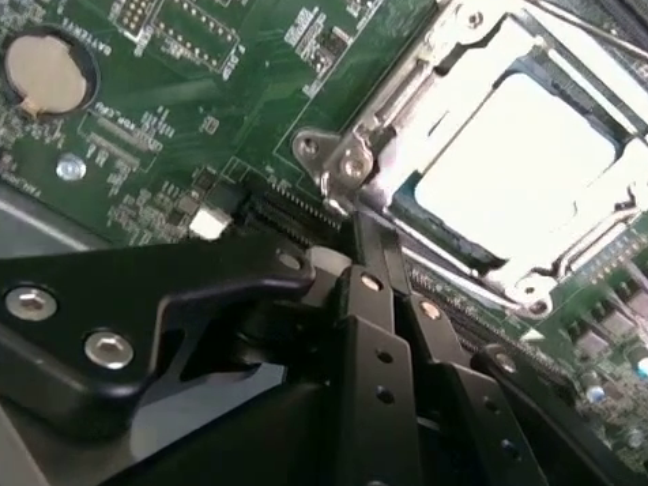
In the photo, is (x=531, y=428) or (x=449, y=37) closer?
(x=531, y=428)

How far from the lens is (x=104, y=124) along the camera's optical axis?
0.155m

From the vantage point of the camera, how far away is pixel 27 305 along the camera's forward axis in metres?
0.070

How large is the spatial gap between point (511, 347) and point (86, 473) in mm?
160

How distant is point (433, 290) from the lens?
180 mm

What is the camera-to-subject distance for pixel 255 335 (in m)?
0.107

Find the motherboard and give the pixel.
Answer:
(222,72)

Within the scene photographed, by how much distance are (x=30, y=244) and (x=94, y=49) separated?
59mm

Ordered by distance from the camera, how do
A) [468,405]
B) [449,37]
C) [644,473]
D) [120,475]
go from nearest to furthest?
1. [120,475]
2. [468,405]
3. [449,37]
4. [644,473]

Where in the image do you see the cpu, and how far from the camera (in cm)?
[516, 168], 14.9 cm

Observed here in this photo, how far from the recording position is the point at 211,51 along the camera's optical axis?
5.68 inches

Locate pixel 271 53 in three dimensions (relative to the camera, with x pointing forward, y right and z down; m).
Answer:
(0.144, -0.014, -0.050)

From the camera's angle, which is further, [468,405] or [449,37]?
[449,37]

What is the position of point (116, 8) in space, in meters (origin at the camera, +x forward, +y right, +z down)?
(0.140, -0.053, -0.059)

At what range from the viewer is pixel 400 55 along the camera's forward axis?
14.3cm

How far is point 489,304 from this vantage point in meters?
0.183

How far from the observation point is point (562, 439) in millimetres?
97

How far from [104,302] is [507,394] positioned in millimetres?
79

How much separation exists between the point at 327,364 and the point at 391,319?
2.2 cm
